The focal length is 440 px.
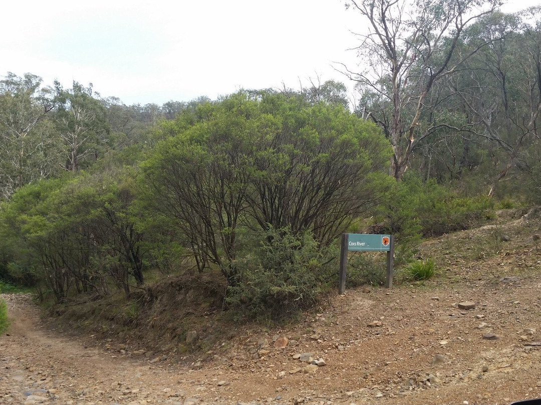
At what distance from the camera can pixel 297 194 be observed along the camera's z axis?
35.2 ft

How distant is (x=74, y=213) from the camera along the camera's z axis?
15.0m

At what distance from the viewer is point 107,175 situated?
15.8m

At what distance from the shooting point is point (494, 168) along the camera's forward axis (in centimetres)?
2550

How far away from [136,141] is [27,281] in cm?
1617

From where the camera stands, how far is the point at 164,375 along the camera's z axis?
8.68 m

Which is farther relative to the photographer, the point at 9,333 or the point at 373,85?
the point at 373,85

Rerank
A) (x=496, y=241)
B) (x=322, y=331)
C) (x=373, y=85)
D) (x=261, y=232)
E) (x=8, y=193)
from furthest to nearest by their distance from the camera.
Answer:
(x=8, y=193), (x=373, y=85), (x=496, y=241), (x=261, y=232), (x=322, y=331)

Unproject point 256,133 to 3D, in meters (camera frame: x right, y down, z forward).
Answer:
(-0.31, -1.54, 9.77)

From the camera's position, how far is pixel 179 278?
42.2 ft

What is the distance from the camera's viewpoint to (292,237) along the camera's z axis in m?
9.42

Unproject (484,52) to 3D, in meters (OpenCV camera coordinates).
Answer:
(13.26, -9.29, 27.25)

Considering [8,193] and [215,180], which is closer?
[215,180]

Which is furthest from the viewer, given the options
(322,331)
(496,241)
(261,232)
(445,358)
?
(496,241)

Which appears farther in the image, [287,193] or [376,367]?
[287,193]

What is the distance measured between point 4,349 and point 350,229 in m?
11.3

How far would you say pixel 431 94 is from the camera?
92.6ft

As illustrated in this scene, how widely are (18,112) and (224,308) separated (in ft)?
100

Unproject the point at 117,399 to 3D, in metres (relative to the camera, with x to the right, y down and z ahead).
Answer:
(-2.59, 3.34, 7.45)

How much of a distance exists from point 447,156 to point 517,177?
10005 mm

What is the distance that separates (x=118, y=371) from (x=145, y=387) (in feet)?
6.08

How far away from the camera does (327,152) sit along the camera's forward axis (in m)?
10.4

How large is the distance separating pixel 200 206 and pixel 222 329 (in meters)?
2.94
